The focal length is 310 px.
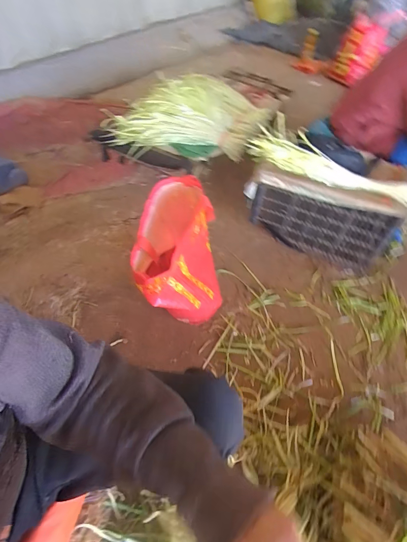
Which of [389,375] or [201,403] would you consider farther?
[389,375]

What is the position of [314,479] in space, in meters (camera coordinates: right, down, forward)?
(0.252, 0.473, 0.710)

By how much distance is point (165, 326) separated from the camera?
1.007 m

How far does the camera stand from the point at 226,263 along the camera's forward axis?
120.5 cm

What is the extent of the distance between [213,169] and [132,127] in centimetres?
40.1

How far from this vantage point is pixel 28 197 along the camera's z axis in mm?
1310

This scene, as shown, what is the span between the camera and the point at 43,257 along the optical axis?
115.5 centimetres

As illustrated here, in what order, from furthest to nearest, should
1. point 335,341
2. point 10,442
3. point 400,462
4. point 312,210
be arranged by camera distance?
point 312,210
point 335,341
point 400,462
point 10,442

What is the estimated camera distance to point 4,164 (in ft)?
4.821

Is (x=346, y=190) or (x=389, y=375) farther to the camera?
(x=346, y=190)

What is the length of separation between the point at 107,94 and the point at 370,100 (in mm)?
1521

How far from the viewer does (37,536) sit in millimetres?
473

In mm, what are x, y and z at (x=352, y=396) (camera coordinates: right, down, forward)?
(432, 363, 907)

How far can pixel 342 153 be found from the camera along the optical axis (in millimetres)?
1155

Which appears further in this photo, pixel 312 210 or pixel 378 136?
pixel 378 136

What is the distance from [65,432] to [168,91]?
1.381 m

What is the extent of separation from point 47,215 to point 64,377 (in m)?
1.087

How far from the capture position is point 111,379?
37.5cm

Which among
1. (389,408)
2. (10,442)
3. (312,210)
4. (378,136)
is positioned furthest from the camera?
(378,136)

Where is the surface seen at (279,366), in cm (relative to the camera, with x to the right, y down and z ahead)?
(22.8, 28.6, 93.8)

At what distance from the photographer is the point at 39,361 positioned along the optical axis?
1.054 ft

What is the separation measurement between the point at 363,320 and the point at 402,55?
0.993m

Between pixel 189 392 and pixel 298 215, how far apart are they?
0.928 meters
